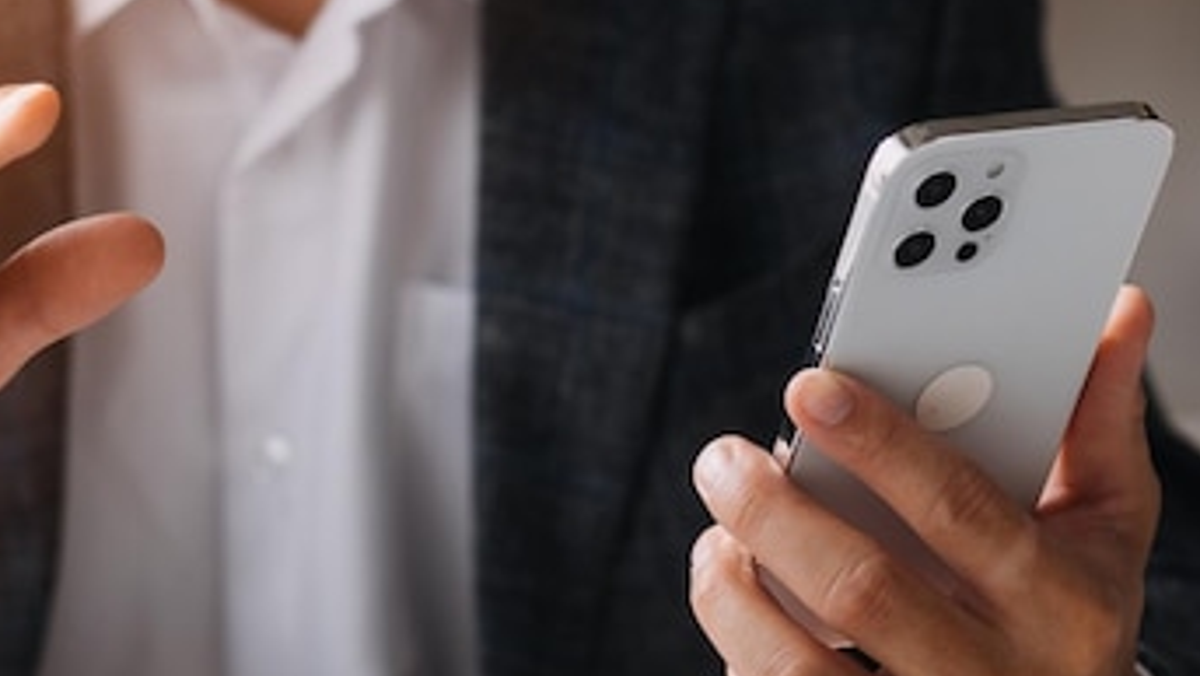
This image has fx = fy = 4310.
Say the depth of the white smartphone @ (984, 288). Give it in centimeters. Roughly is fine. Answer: 98cm
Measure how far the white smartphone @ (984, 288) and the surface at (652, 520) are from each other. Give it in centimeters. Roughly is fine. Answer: 39cm
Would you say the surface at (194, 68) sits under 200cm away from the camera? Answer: yes
